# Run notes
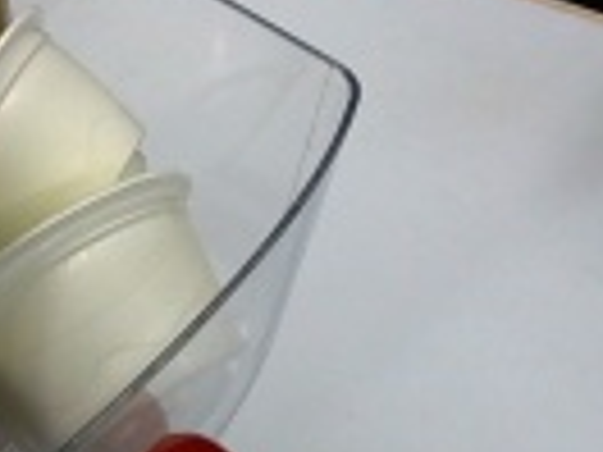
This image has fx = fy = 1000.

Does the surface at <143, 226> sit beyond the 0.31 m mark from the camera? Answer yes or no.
no
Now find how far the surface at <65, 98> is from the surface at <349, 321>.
Around 0.178 m.
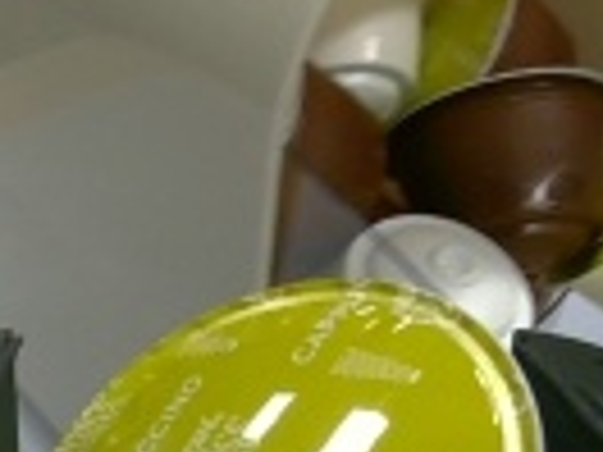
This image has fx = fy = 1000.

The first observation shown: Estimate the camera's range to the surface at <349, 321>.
0.320 m from the camera.
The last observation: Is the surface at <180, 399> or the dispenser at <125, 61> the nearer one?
It looks like the surface at <180, 399> is nearer.
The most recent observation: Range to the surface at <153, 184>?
0.195 m, roughly.
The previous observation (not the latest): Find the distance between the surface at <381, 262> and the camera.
Approximately 0.342 m.
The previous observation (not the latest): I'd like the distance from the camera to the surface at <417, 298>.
It's 0.331 m away.
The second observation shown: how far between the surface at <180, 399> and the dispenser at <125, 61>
Best guess: 0.104 m.
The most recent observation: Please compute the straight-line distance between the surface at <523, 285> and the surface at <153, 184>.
Around 0.076 m.
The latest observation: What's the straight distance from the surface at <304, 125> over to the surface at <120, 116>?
The distance is about 0.036 m.
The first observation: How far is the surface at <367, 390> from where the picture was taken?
It's about 0.299 m away.
